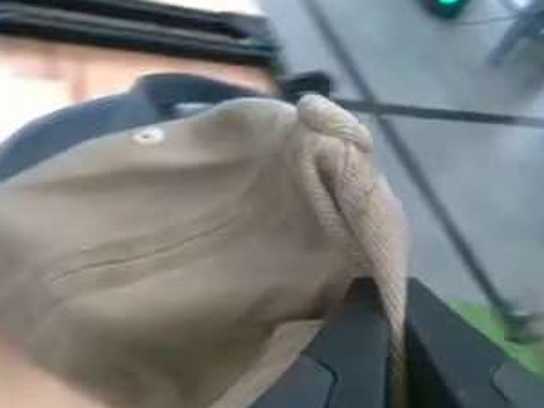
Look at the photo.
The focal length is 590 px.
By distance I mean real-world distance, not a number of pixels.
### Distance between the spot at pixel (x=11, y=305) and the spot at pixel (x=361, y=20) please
Approximately 2939 mm.

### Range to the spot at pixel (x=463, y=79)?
Approximately 2944 mm.

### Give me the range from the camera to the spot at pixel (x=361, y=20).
Approximately 2889 mm.

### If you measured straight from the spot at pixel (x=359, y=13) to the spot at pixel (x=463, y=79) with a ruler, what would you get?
Approximately 622 mm.

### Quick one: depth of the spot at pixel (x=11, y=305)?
Approximately 146 mm.

